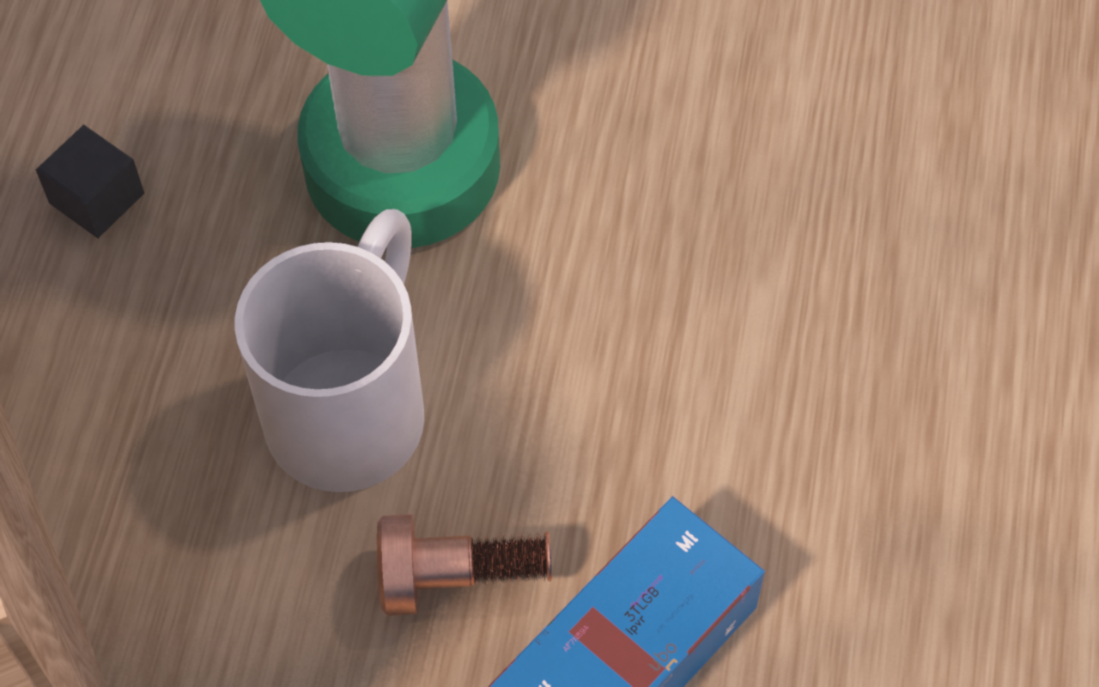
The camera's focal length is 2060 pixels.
Report the point-to-point distance between the mug seen at column 334, row 343 and the point at column 339, row 389. Answer in centimetres. Leave out the unit. Answer: 9.6
Between the bolt seen at column 447, row 562 and the point at column 372, row 276, what's the distance? Answer in centimetres. Leave out the unit. Answer: 11.2
what depth is the cube seen at column 90, row 181 at
Answer in centimetres. Leave out the unit. Answer: 85.7
what is distance of the bolt seen at column 447, row 562 to the camera
Answer in centimetres. Leave out the unit. Answer: 77.7
So is the mug seen at column 334, row 343 further from the camera than 40 cm, would you say? Answer: yes
For the point at column 838, row 147 and the point at column 644, row 682, which is farther from the camera? Answer: point at column 838, row 147
How far away from the viewer does the point at column 339, row 389 sit? Answer in centimetres. Leave out the unit. Answer: 74.9
